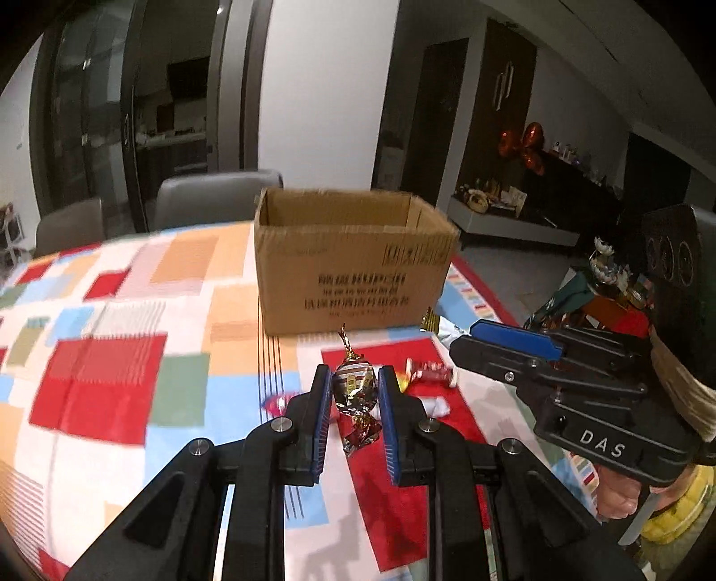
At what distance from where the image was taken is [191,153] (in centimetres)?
240.7

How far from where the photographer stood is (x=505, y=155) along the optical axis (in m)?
1.991

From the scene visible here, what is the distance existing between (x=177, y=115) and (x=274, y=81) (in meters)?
2.734

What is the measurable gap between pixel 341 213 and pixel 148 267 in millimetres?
395

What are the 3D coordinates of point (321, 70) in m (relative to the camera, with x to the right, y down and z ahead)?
(-0.154, -1.071, 0.914)

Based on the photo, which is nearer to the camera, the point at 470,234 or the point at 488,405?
the point at 488,405

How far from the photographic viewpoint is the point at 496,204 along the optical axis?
6.799 feet

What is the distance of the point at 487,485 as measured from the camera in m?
0.061

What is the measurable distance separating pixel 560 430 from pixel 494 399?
268 millimetres

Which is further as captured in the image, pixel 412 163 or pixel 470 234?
pixel 412 163

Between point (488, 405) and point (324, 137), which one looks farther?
point (324, 137)

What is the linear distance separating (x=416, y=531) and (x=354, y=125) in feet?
4.749

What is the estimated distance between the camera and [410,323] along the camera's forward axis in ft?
1.249

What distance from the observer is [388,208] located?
0.410 meters

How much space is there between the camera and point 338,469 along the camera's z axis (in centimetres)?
22.7

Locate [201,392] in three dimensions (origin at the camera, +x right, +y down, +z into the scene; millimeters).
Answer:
(-174, 100, 266)

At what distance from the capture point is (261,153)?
112.6cm
